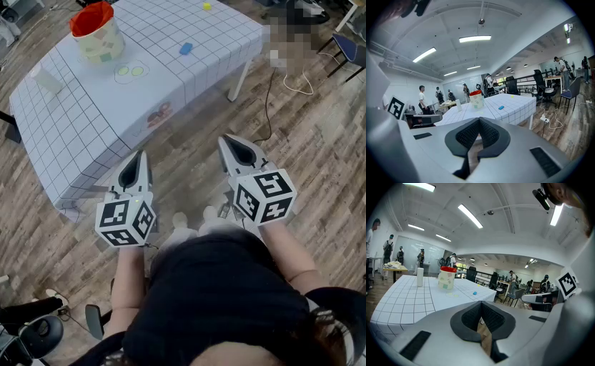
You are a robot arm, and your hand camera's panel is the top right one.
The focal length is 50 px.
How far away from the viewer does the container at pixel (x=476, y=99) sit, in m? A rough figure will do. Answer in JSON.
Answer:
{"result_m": 0.70}
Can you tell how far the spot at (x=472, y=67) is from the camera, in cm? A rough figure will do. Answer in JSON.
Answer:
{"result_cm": 451}
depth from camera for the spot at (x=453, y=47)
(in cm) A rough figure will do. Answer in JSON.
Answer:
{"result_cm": 269}
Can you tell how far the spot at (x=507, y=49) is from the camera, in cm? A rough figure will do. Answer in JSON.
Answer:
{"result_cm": 239}
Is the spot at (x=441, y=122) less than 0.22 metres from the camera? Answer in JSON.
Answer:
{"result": false}
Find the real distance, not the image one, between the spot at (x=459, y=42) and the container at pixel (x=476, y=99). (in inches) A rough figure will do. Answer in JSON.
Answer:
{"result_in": 143}
